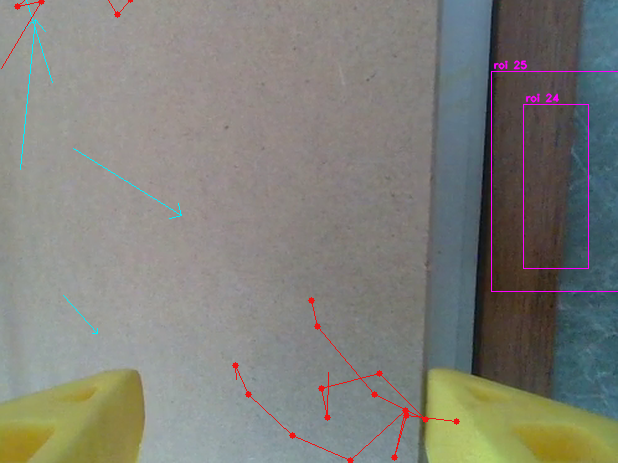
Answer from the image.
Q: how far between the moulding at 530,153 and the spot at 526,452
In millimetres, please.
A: Straight line: 74 millimeters.
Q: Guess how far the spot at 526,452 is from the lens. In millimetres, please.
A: About 66 millimeters.
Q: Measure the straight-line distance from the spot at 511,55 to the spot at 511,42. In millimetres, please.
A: The distance is about 3 millimeters.
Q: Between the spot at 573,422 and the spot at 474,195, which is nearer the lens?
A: Looks like the spot at 573,422.
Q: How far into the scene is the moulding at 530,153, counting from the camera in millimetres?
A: 117 millimeters from the camera.
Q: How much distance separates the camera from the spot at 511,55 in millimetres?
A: Approximately 115 millimeters.
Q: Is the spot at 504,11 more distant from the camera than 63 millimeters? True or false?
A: true
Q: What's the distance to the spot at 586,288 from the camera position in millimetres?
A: Depth: 117 millimeters.
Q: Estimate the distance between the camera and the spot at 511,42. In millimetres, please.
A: It's roughly 114 millimeters from the lens.
